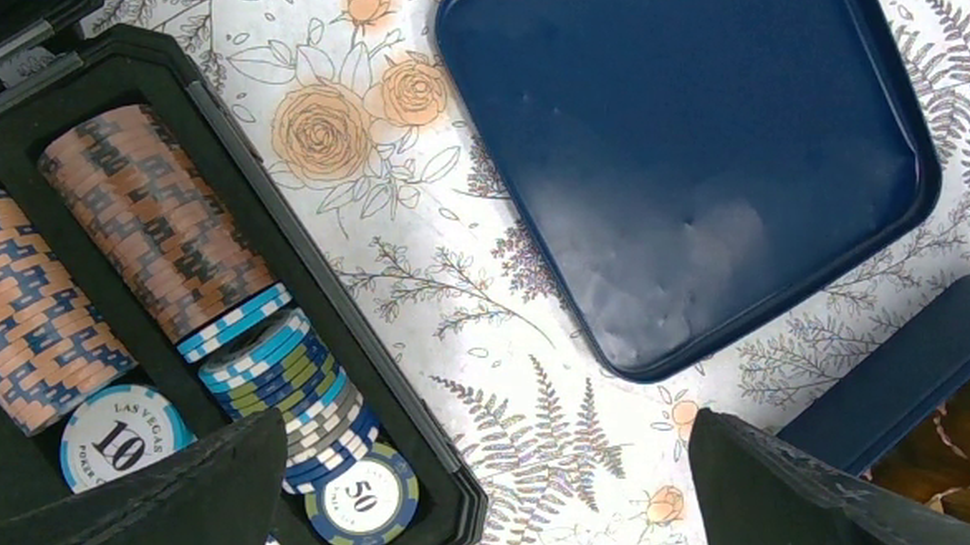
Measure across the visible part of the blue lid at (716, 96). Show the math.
True size ≈ 18.9 cm
Edge pixels: (516, 202), (880, 10)
Size in pixels = sqrt((880 - 516)^2 + (202 - 10)^2) = 412 px
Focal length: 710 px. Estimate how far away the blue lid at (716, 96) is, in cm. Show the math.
Distance = focal length * true size / size in pixels = 710 * 18.9 / 412 = 32.6 cm
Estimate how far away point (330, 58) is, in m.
0.282
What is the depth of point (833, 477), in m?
0.102
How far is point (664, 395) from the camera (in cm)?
32.3
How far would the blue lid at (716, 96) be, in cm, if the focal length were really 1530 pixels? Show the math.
Distance = focal length * true size / size in pixels = 1530 * 18.9 / 412 = 70.2 cm
